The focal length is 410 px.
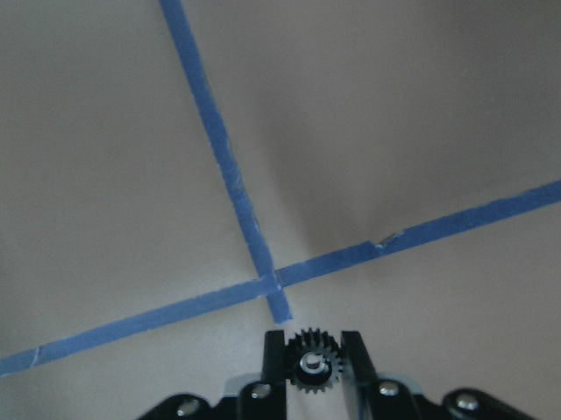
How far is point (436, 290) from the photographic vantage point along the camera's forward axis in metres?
0.20

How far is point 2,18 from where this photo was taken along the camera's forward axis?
0.20 metres

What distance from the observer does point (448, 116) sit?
0.19 meters

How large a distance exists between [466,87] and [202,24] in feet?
0.42

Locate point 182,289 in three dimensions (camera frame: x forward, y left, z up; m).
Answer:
(0.210, 0.053, -0.043)

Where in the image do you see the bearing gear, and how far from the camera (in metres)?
[311, 368], 0.152 metres

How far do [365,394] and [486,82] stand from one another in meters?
0.15

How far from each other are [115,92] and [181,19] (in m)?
0.05

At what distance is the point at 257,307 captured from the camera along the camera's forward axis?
20.8 centimetres

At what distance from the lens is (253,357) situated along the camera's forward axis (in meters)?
0.21

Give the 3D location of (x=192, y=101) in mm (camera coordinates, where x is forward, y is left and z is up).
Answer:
(199, 46, 52)

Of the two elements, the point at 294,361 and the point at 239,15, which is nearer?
the point at 294,361

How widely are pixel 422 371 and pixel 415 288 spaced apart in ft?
0.14

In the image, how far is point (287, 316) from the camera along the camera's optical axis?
207 millimetres

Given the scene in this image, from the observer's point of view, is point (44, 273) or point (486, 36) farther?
point (44, 273)

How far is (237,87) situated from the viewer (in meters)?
0.20

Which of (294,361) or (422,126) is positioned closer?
(294,361)

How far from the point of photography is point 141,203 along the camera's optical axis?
0.677ft
